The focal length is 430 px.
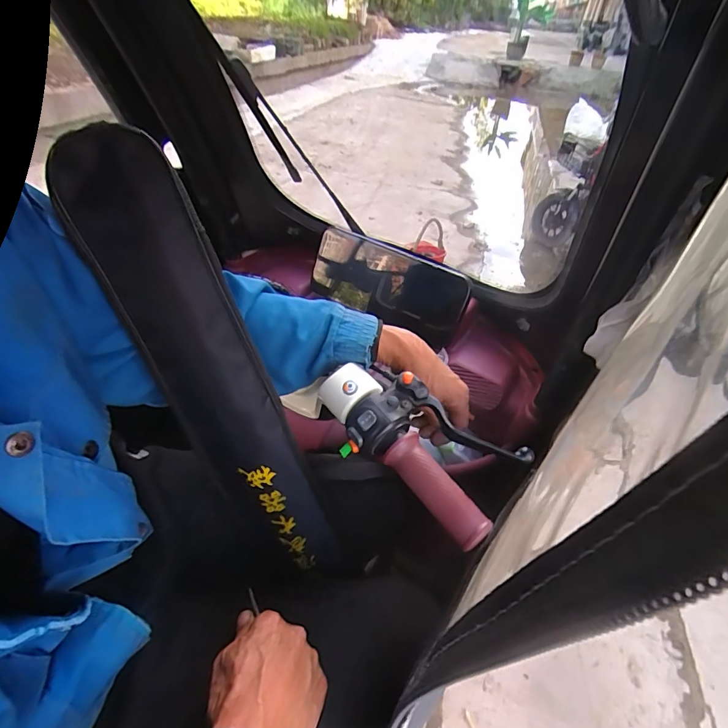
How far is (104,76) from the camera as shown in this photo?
59.6 centimetres

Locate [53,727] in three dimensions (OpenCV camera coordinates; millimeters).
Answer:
(-232, 270, 318)

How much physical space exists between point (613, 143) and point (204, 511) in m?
0.556

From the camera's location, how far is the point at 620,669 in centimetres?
111.6

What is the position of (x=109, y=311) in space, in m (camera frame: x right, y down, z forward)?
(-0.216, -0.045, 0.364)

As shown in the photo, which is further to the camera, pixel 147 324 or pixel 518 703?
pixel 518 703

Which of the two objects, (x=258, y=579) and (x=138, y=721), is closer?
(x=138, y=721)

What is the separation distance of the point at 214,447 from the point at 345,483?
0.614ft

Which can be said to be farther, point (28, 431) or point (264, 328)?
point (264, 328)

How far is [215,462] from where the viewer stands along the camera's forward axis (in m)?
0.442

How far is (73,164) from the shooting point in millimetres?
303

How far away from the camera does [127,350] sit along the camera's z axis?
0.385 meters

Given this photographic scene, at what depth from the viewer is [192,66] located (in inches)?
23.79

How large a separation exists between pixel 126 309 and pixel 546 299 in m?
0.510

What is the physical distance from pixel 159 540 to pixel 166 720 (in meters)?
0.167

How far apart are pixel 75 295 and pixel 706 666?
63.49 inches

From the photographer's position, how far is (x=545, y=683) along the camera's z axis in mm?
1074

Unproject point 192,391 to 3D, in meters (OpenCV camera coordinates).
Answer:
(-0.158, 0.025, 0.391)

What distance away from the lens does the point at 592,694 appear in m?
1.055

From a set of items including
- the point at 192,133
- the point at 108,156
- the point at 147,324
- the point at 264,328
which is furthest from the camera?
the point at 192,133

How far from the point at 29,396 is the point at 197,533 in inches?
10.58

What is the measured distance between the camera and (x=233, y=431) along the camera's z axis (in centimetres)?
41.3

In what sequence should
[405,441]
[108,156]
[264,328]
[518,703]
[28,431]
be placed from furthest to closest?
[518,703] > [264,328] > [405,441] > [108,156] > [28,431]
